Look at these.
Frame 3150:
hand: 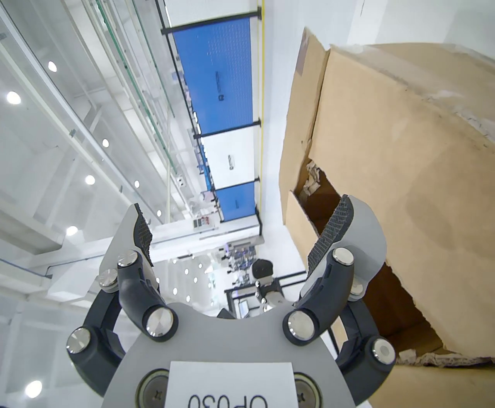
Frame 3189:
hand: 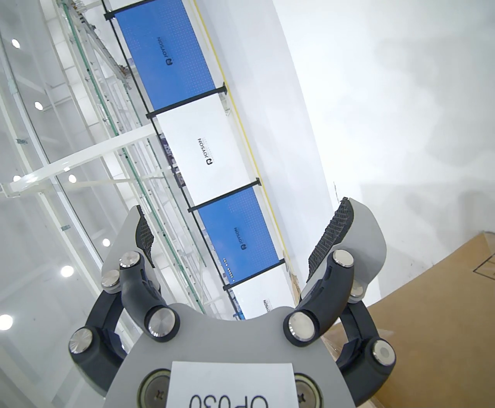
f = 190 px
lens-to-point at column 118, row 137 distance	2.46 metres
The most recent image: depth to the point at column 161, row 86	2.47 metres
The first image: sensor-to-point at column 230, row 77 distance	2.57 metres
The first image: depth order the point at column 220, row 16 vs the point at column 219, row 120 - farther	The point at column 219, row 120
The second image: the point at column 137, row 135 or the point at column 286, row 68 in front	The point at column 286, row 68
